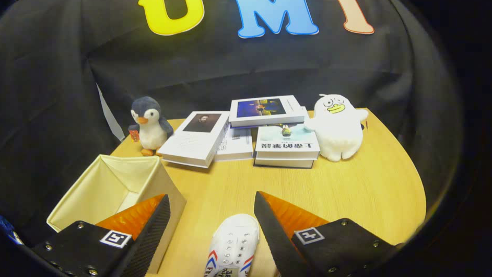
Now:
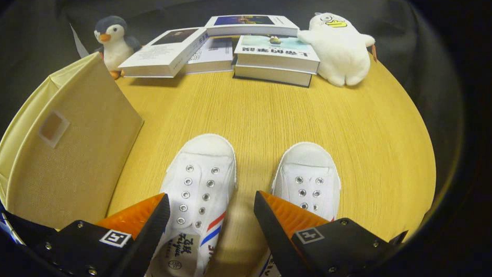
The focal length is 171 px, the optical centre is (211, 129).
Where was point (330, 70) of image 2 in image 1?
[329, 151]
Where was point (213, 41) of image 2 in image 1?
[235, 129]
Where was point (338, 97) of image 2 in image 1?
[334, 171]
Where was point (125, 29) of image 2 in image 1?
[160, 112]
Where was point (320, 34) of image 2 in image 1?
[323, 121]
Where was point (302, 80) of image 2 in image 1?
[306, 164]
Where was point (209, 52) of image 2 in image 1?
[232, 141]
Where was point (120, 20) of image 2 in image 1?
[155, 104]
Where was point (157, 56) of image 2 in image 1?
[194, 149]
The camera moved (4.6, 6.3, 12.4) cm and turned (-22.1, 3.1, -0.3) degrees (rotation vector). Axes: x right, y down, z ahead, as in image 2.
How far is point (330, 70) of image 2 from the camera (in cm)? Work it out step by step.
Match in image 1: (329, 151)
Lens distortion: too large to triangulate
Depth ≈ 28.5 cm
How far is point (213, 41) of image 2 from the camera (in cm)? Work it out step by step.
Match in image 1: (235, 129)
Lens distortion: too large to triangulate
Depth ≈ 45.2 cm
